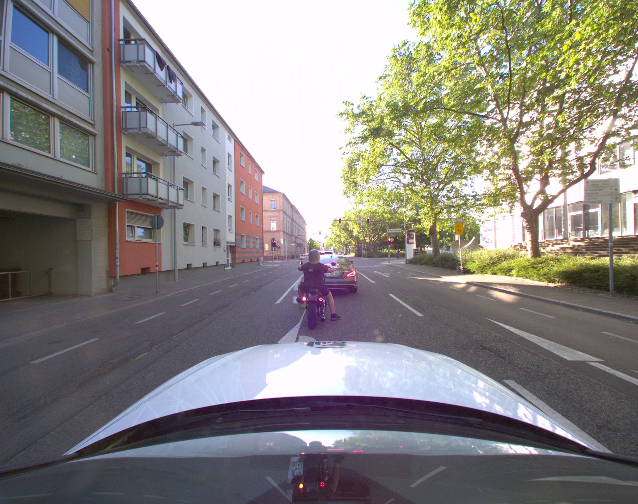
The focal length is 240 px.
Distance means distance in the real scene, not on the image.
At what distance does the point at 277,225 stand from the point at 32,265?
1576 inches

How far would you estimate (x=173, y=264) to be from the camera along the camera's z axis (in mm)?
13228

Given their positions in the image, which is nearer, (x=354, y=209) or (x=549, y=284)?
(x=549, y=284)

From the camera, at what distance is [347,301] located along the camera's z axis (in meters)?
7.36

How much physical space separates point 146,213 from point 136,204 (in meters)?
0.61

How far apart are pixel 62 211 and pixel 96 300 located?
332 cm

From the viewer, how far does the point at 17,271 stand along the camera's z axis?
28.7 ft

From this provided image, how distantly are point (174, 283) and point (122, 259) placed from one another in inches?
116

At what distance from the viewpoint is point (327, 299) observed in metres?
5.46

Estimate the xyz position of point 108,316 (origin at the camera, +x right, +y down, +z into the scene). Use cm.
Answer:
(-584, 177, 648)

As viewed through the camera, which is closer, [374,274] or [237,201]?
[374,274]

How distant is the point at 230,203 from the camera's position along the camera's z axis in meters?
21.4

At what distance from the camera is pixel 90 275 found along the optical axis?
349 inches

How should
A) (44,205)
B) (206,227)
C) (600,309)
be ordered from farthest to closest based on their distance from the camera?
(206,227)
(44,205)
(600,309)

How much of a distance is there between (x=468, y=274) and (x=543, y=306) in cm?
790

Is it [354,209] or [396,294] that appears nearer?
[396,294]

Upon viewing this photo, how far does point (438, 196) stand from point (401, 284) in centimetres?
1391

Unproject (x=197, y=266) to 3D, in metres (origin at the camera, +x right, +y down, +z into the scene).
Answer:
(-8.27, 1.00, 15.67)

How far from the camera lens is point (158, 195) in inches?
417

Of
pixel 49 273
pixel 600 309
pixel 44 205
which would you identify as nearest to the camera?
pixel 600 309

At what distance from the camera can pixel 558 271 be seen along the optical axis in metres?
9.09

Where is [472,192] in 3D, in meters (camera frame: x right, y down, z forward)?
(12.11, -4.63, 19.37)

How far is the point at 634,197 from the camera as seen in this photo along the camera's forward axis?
17.0 m
